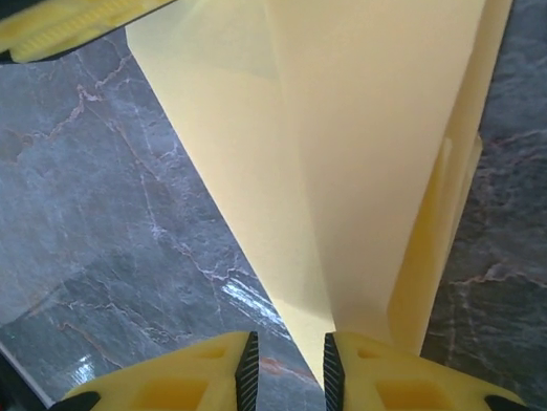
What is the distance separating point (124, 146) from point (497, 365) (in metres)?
0.120

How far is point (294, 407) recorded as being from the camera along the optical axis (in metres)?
0.123

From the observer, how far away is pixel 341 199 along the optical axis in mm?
88

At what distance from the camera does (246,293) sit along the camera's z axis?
0.392ft

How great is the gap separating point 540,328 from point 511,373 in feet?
0.039

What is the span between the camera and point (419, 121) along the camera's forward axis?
0.072m

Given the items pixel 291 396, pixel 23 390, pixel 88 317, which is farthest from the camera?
pixel 23 390

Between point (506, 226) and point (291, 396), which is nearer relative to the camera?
point (506, 226)

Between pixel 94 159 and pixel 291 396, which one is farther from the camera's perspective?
pixel 94 159

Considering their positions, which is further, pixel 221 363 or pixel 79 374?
pixel 79 374

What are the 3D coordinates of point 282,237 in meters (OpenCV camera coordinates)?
(0.002, 0.008, 0.103)

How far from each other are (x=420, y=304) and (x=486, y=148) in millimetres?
35

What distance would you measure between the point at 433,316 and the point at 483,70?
0.049m

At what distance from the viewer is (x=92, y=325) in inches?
8.08

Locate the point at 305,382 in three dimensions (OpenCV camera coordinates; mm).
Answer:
(9, 50, 116)

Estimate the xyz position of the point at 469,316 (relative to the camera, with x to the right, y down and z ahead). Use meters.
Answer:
(0.038, 0.021, 0.078)

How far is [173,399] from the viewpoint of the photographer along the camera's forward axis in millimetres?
72

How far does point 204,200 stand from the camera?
118 millimetres

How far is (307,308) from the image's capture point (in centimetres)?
10.5

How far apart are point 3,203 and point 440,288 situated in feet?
0.780

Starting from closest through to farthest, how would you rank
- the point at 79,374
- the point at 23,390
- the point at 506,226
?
1. the point at 506,226
2. the point at 79,374
3. the point at 23,390

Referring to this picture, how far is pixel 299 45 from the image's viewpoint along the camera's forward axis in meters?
0.082

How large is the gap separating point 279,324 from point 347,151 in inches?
2.21
